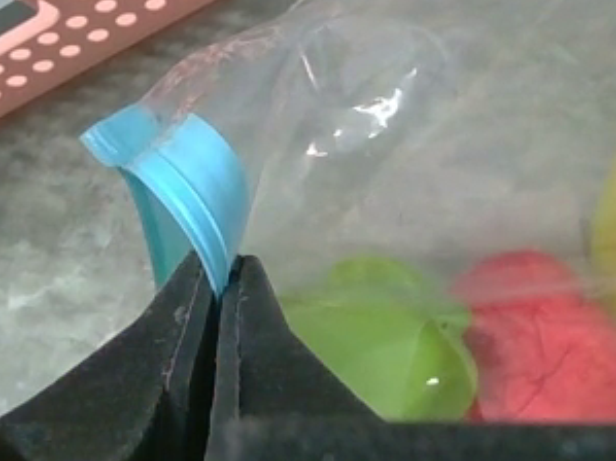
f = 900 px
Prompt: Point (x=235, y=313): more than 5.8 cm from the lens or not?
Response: Yes

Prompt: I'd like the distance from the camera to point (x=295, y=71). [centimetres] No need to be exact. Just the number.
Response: 36

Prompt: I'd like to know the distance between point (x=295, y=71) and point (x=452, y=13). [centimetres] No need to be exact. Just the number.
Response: 7

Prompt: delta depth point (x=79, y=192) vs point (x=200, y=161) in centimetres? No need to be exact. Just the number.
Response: 26

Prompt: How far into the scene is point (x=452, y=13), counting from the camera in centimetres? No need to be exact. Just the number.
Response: 33

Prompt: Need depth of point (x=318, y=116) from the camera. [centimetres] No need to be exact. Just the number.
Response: 36

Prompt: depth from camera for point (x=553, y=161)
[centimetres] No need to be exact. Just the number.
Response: 32

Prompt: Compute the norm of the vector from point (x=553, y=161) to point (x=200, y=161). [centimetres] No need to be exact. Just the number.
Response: 21

